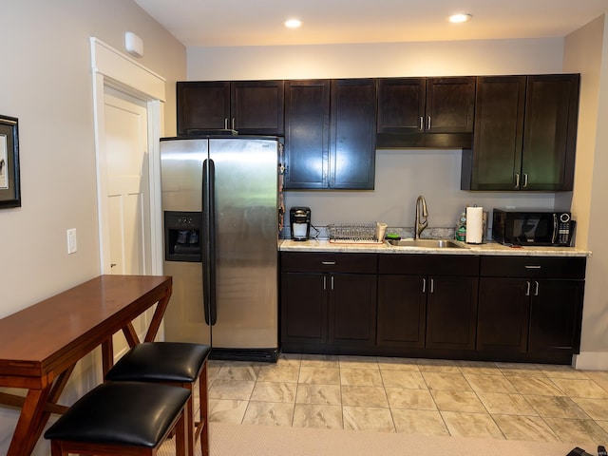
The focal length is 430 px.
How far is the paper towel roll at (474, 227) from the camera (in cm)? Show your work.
Endpoints: (474, 206), (474, 244)
Physical size ~ 31.6 cm
Size in the image = 244 - 206 = 38 px
Distance = focal length * physical size / size in the image = 430 * 31.6 / 38 = 357.6 cm
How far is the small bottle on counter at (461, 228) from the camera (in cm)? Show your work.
Endpoints: (464, 211), (462, 242)
Physical size ~ 27.5 cm
Size in the image = sqrt((464 - 462)**2 + (242 - 211)**2) = 31 px
Distance = focal length * physical size / size in the image = 430 * 27.5 / 31 = 381.5 cm
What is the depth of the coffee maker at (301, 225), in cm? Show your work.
Endpoints: (300, 206), (300, 240)
Physical size ~ 29.8 cm
Size in the image = 240 - 206 = 34 px
Distance = focal length * physical size / size in the image = 430 * 29.8 / 34 = 376.9 cm
